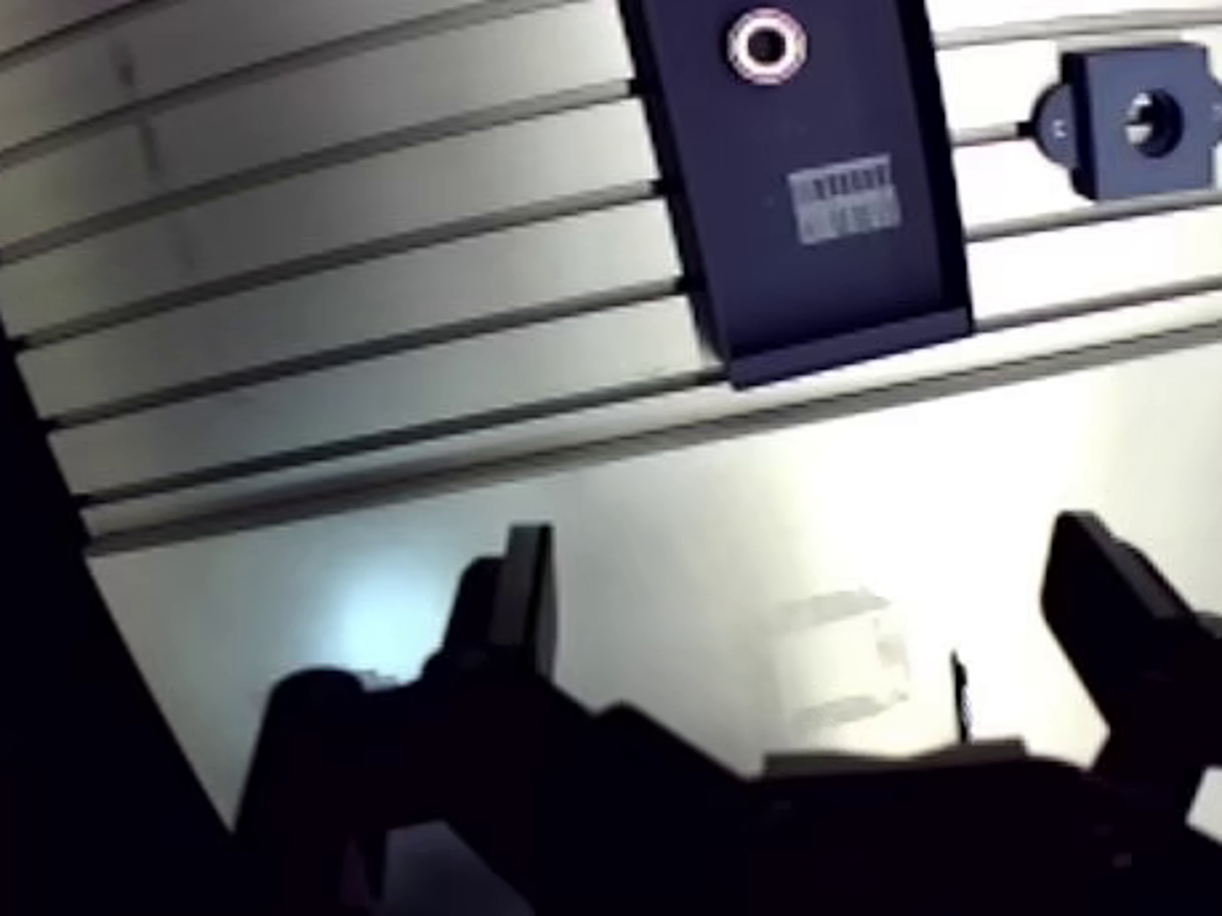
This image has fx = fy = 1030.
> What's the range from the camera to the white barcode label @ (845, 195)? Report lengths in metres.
Close to 0.473m.
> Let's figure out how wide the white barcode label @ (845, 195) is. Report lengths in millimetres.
Just about 36mm.
